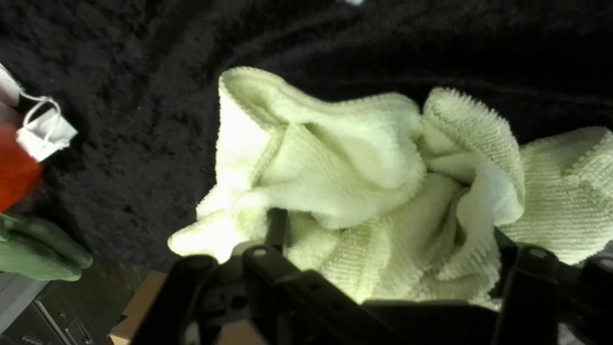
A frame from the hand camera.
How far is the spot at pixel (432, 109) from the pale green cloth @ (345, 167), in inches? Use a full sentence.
The straight-line distance between the spot at pixel (432, 109) and the pale green cloth @ (345, 167) is 1.7 inches.
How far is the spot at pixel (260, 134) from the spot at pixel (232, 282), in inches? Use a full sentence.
The straight-line distance between the spot at pixel (260, 134) and the spot at pixel (232, 282) is 2.5 inches.
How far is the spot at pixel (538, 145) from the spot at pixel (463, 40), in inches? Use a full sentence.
The straight-line distance between the spot at pixel (538, 145) and the spot at pixel (463, 40) is 2.3 inches.
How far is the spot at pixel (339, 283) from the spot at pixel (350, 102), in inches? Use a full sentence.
The straight-line distance between the spot at pixel (339, 283) and the spot at pixel (350, 102) is 2.9 inches.
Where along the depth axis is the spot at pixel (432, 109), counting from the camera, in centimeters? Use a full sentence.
The camera is separated from the spot at pixel (432, 109) by 14.2 centimeters.
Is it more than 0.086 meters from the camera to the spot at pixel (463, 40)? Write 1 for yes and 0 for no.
1
